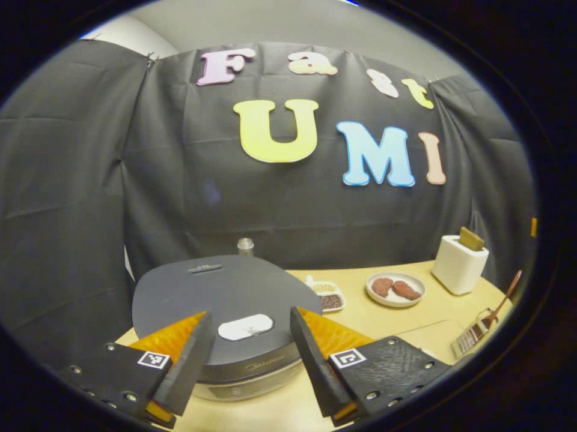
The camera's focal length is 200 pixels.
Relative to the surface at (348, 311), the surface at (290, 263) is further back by thirty-nine centimetres.
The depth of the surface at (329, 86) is seventy-one centimetres.
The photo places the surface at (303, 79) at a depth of seventy centimetres.
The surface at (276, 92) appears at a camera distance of sixty-nine centimetres.
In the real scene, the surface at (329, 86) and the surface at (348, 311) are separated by one hundred centimetres, point to point.
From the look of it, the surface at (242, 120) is sixty-nine centimetres from the camera.
